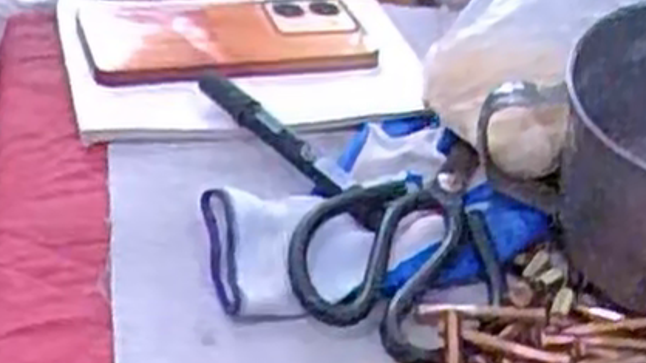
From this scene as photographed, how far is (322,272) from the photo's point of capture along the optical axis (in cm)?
50.3

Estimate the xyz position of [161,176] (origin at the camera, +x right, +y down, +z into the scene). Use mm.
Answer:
(-78, -2, 550)

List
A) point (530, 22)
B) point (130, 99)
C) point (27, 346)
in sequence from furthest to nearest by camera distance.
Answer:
point (130, 99) > point (530, 22) > point (27, 346)

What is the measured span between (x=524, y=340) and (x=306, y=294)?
3.76 inches

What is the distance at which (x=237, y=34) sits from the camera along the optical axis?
632 millimetres

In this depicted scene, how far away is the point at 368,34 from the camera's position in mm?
627

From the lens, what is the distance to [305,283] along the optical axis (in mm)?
494

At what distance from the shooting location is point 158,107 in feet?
1.90

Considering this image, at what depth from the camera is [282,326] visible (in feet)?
1.58

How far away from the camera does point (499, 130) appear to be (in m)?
0.53

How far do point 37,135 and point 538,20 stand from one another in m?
0.25

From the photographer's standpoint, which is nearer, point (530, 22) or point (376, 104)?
point (530, 22)

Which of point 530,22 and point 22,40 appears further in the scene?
point 22,40

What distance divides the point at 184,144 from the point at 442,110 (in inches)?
5.12

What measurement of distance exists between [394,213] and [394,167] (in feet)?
0.12

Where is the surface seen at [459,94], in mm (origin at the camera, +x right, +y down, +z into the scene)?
(66, -42, 545)

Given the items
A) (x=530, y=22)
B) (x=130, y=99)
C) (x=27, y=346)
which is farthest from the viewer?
(x=130, y=99)

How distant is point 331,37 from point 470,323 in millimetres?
218

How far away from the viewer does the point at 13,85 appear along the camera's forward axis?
0.59 metres

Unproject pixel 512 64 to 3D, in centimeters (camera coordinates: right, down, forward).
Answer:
(9.0, -5.6, 53.1)

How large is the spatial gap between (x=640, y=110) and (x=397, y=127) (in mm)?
123

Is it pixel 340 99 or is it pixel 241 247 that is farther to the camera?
pixel 340 99

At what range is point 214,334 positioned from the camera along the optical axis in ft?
1.55
